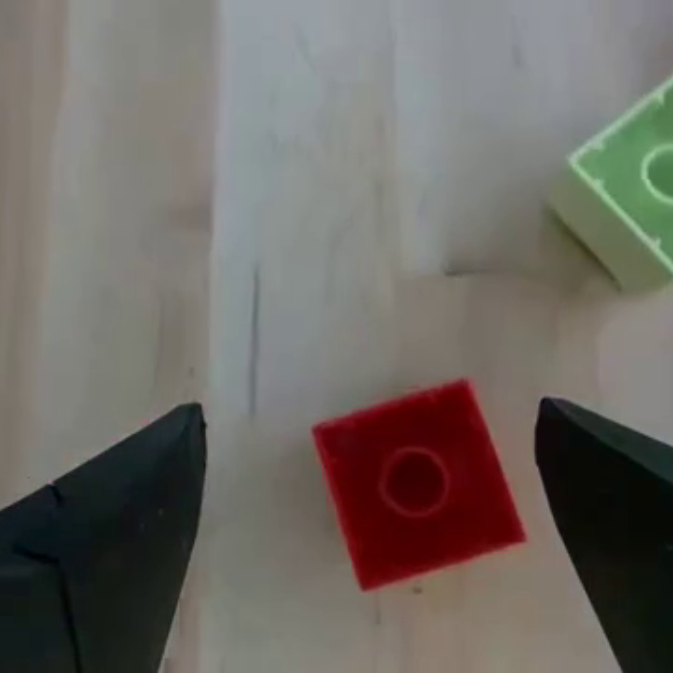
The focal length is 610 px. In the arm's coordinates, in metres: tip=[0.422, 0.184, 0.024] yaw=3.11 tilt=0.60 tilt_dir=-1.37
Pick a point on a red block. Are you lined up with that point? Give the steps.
Red block: pixel (417, 481)
Spot straight below the gripper: (387, 436)
Offset right in the picture ≈ 0.005 m
Offset up in the picture ≈ -0.008 m
Picture right, in the arm's axes = (cos(yaw), sin(yaw)) = (cos(3.11), sin(3.11)) = (-1.000, 0.032)
Picture up, in the arm's axes = (-sin(yaw), cos(yaw)) = (-0.032, -1.000)
Move = offset right × picture right + offset up × picture up = 0.005 × (-1.000, 0.032) + (-0.008) × (-0.032, -1.000) = (-0.005, 0.008) m
New position = tip + move = (0.422, 0.184) + (-0.005, 0.008) = (0.417, 0.192) m
Length of the move = √((-0.005)² + 0.008²) = 0.009 m
Lined up (within 0.02 m)? 0.009 < 0.02, so yes
